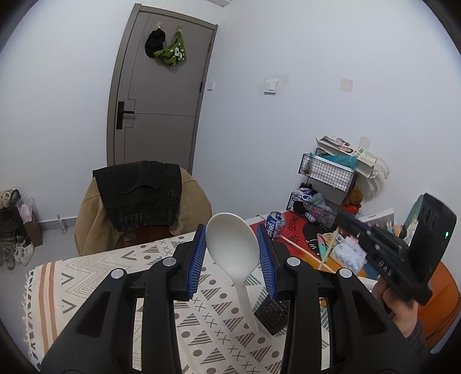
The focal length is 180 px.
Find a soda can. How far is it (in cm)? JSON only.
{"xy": [275, 224], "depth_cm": 52.3}
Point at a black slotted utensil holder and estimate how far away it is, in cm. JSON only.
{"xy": [272, 315], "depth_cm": 27.2}
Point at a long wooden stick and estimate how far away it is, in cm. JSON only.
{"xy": [302, 250], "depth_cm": 51.4}
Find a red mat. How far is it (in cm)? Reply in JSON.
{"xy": [300, 233], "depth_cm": 66.7}
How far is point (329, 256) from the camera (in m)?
0.54
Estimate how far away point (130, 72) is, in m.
1.07
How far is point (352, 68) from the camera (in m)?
0.58
